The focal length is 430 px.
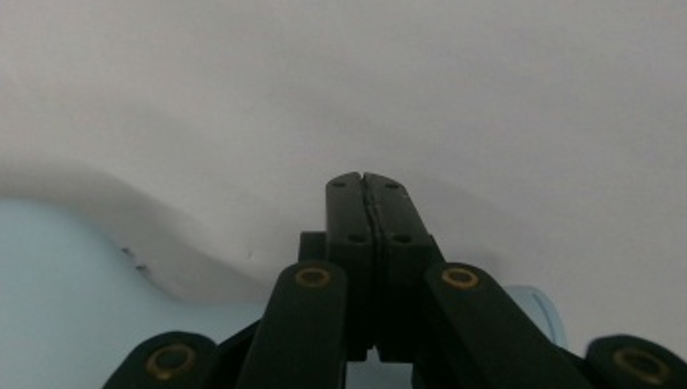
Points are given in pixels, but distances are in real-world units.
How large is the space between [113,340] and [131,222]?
0.129 ft

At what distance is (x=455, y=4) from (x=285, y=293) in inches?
4.76

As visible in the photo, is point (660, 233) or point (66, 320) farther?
point (660, 233)

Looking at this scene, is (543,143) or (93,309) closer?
(93,309)

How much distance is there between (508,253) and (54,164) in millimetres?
149

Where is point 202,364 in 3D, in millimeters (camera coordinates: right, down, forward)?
(-19, 22, 56)

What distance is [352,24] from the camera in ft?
0.473

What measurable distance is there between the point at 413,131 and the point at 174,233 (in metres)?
0.084

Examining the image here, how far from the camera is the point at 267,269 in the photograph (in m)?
0.134

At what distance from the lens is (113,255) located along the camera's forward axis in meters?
0.118

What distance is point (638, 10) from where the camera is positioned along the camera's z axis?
0.148m

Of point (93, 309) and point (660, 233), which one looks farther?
point (660, 233)

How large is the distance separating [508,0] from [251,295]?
12.9cm

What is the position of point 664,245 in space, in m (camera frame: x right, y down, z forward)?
(0.102, 0.016, 0.140)

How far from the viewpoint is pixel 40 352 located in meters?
0.110

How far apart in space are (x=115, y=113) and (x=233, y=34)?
0.047m

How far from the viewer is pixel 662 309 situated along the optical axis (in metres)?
0.138

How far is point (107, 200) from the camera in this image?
0.442 feet

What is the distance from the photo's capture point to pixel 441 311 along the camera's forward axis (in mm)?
67

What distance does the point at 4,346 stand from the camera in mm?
110

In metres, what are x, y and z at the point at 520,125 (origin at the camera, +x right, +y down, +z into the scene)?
(0.058, -0.023, 0.143)
